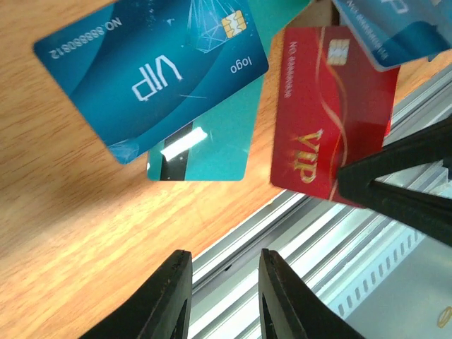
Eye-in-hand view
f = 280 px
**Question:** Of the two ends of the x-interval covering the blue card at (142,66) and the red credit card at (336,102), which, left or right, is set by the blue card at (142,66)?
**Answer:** left

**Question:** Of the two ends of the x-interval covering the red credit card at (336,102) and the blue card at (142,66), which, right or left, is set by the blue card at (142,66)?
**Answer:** left

